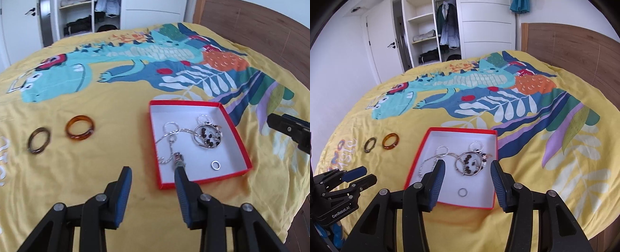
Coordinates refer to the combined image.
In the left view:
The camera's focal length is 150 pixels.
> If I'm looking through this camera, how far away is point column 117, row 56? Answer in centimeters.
Approximately 60.3 centimetres.
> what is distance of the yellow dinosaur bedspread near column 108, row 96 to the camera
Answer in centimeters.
About 39.8 centimetres.
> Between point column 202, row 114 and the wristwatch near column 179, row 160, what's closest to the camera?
It looks like the wristwatch near column 179, row 160 is nearer.
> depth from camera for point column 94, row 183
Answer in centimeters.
The depth is 23.6 centimetres.
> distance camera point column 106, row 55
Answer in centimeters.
I'd say 61.3 centimetres.
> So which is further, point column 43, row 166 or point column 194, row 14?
Point column 194, row 14, it's more distant.
